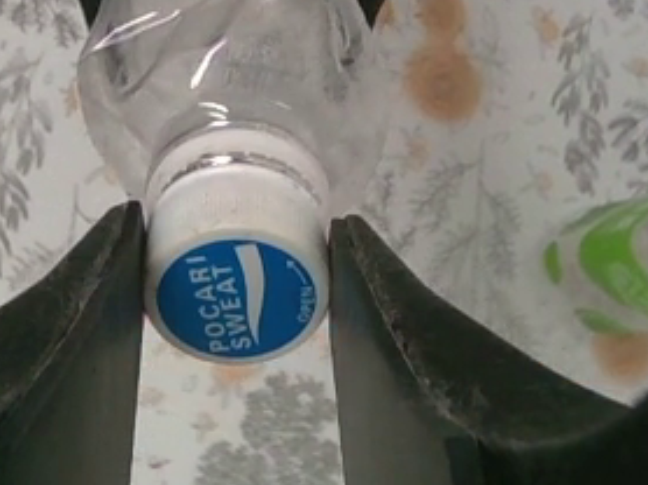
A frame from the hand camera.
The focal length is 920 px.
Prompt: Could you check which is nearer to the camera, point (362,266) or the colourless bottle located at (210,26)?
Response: point (362,266)

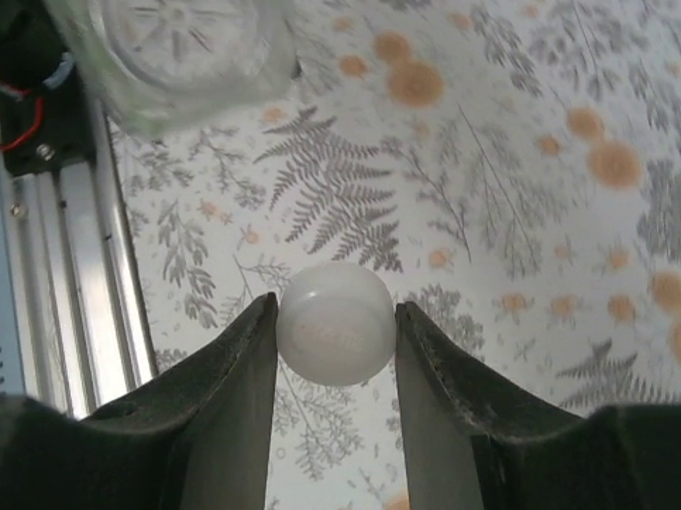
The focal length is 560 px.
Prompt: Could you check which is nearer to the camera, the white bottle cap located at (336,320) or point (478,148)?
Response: the white bottle cap located at (336,320)

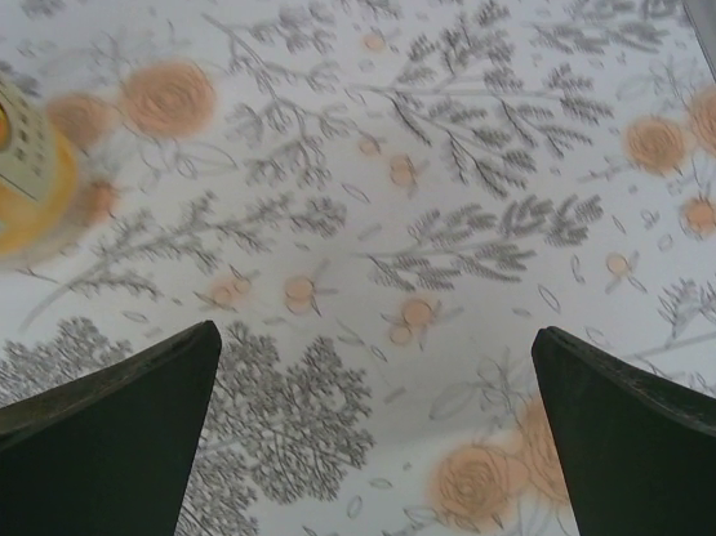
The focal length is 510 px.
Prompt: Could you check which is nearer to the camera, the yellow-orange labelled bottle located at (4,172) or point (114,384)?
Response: point (114,384)

